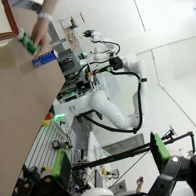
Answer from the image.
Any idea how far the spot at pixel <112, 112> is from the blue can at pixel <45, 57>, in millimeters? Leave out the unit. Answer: 543
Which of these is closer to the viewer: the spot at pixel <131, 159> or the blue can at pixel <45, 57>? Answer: blue can at pixel <45, 57>
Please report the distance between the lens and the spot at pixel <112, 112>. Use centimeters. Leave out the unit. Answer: 100
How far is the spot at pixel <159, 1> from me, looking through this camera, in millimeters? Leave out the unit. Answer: 3544
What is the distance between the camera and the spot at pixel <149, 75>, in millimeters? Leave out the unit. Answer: 4753
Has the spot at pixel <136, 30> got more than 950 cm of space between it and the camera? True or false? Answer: False
